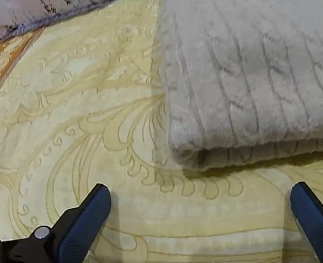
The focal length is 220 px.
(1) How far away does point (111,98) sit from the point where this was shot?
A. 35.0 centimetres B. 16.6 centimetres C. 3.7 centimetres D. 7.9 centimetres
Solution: B. 16.6 centimetres
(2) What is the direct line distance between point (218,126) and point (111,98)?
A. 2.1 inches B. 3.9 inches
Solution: B. 3.9 inches
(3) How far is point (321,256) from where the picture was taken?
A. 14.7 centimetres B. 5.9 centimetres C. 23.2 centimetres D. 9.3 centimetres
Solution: B. 5.9 centimetres
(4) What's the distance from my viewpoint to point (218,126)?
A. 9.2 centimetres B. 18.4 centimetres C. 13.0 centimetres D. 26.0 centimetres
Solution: A. 9.2 centimetres
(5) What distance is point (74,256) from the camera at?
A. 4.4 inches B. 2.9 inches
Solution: B. 2.9 inches
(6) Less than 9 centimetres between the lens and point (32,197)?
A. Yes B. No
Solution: B. No
